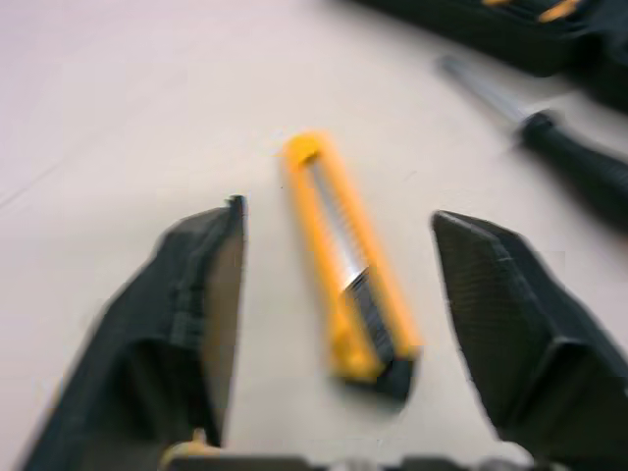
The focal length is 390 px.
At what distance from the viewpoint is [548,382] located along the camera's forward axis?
0.199ft

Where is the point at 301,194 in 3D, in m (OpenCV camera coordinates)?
(-0.007, -0.021, 0.206)

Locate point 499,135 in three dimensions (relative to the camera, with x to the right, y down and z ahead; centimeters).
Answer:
(10.8, -5.8, 22.4)

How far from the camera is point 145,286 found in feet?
0.207

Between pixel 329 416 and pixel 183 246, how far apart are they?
0.364 feet

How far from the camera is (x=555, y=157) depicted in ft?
0.677

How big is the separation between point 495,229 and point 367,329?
0.309ft

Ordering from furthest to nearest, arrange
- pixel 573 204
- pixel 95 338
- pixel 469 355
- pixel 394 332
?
pixel 573 204 > pixel 394 332 > pixel 469 355 > pixel 95 338

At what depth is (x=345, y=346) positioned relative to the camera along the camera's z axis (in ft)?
0.522

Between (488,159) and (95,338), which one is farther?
(488,159)

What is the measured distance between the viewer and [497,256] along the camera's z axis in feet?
0.226

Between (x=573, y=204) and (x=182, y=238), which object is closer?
(x=182, y=238)

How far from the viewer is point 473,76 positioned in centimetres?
24.8

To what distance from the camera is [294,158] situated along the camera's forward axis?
222mm

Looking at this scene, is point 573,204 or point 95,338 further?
point 573,204

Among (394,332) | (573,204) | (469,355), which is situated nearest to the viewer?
(469,355)

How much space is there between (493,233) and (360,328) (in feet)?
0.315

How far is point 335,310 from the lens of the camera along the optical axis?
16.8cm

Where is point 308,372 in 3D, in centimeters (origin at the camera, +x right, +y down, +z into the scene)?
(-0.2, 5.7, 16.1)

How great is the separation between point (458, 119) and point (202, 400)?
0.732ft

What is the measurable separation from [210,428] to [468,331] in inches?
2.15

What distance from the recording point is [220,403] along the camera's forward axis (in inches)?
2.67

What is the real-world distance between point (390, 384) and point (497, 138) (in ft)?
0.511
